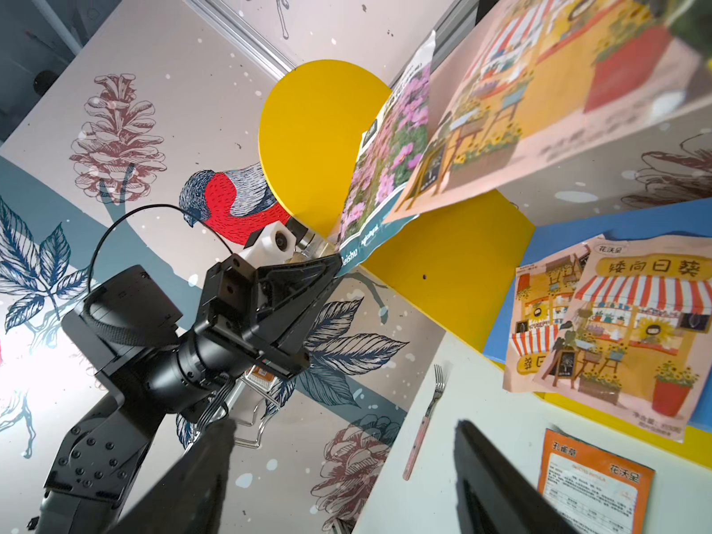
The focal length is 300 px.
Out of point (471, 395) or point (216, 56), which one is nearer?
point (471, 395)

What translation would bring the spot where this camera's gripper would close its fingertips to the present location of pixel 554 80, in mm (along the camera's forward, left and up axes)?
(10, -72, 109)

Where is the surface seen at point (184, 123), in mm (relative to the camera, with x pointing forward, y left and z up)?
(601, 358, 279)

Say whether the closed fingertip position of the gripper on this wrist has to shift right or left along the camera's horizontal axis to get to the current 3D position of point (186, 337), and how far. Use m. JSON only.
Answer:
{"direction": "left", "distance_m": 0.144}

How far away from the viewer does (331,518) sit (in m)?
0.695

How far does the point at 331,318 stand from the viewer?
0.709 metres

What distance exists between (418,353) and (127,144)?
78.1 cm

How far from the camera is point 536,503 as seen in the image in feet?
0.213

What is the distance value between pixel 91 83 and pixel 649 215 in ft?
2.935

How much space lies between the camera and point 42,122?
0.518 metres

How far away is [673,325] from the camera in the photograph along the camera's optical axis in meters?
0.270

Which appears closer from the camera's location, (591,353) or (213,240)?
(591,353)

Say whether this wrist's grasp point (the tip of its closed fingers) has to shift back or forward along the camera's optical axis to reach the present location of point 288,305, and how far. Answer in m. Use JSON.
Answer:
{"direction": "forward", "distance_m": 0.127}

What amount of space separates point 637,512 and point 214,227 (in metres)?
0.735

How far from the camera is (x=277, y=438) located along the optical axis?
0.660 meters

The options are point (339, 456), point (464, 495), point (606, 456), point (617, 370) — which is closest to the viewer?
point (464, 495)

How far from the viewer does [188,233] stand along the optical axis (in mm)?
605

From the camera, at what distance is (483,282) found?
0.432 m

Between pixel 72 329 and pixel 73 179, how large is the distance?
47.4cm

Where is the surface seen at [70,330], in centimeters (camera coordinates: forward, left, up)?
(23.4, 23.6, -4.9)

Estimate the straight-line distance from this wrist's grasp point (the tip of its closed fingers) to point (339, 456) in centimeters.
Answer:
71.1

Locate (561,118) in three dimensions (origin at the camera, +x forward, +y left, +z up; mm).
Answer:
(93, -61, 42)

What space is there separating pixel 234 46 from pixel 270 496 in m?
0.916

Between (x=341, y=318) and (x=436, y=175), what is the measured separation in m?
0.595

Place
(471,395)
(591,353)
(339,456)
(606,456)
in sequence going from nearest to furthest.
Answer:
(591,353), (606,456), (471,395), (339,456)

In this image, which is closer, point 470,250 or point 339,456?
point 470,250

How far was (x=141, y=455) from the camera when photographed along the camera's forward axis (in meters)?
0.238
